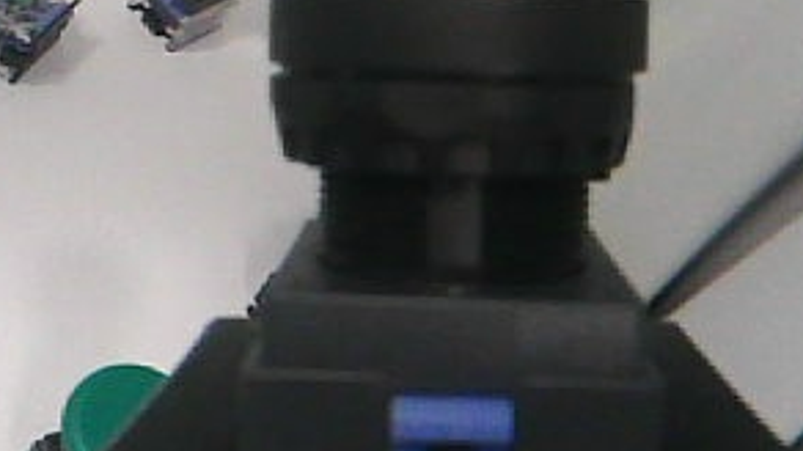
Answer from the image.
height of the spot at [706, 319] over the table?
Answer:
0.044 metres.
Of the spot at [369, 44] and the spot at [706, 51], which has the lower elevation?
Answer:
The spot at [706, 51].
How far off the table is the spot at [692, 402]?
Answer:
0.361 metres.
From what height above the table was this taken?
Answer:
0.434 metres.
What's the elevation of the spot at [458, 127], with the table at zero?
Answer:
0.363 metres.
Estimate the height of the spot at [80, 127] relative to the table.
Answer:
0.000 metres.
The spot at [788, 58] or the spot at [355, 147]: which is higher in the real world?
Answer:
The spot at [355, 147].
